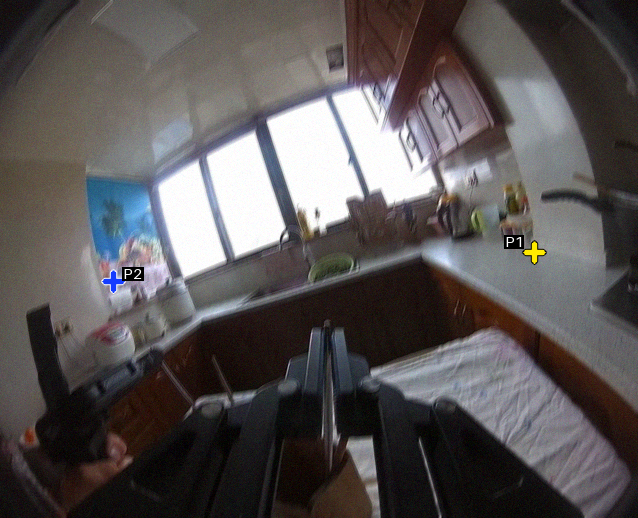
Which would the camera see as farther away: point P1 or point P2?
Point P2, I'd say.
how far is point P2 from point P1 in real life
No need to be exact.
2.5 m or so.
